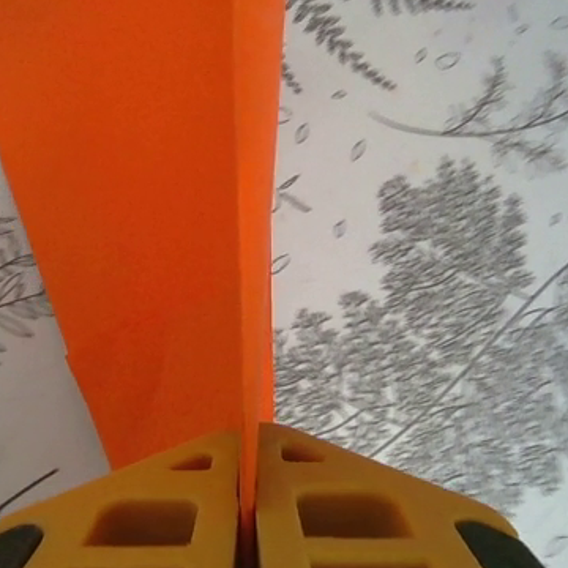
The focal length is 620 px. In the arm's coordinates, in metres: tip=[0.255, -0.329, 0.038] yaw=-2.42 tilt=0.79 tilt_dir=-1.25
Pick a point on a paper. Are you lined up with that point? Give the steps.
Paper: at (133, 131)
Where the gripper would land, going straight down: (189, 444)
Error right in the image ~ -0.013 m
Error up in the image ~ 0.064 m
Image right, in the arm's axes = (cos(yaw), sin(yaw)) = (cos(-2.42), sin(-2.42)) = (-0.751, -0.661)
Image up, in the arm's axes = (-sin(yaw), cos(yaw)) = (0.661, -0.751)
Move = error right * image right + error up * image up = -0.013 * (-0.751, -0.661) + 0.064 * (0.661, -0.751) = (0.052, -0.039) m
Target = tip + move = (0.255, -0.329) + (0.052, -0.039) = (0.307, -0.368) m
Length of the move = sqrt(0.052**2 + (-0.039)**2) = 0.065 m
Lined up (within 0.02 m)? 0.065 >= 0.02, so no
